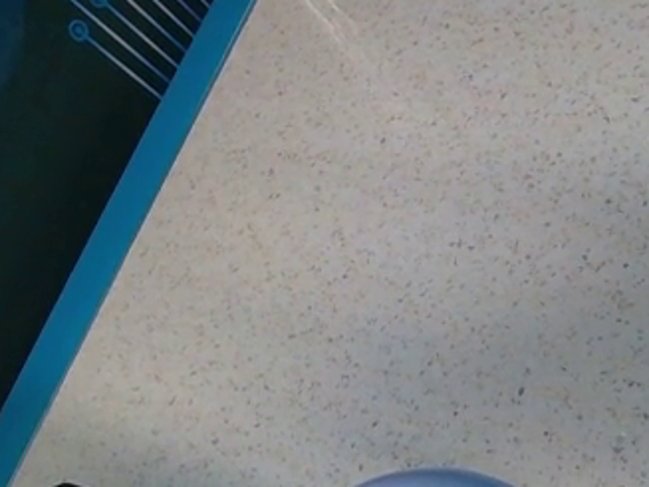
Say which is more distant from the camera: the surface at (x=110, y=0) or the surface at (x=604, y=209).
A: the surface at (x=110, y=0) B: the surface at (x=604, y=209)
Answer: A
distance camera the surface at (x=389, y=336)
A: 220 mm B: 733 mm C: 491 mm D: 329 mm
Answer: C
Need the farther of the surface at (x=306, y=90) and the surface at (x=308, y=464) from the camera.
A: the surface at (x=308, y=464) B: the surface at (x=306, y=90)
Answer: B
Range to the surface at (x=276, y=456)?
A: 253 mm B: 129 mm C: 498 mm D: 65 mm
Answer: C
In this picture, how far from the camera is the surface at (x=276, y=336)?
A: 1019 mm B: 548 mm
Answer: B
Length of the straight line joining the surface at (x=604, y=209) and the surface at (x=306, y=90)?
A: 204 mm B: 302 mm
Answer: B
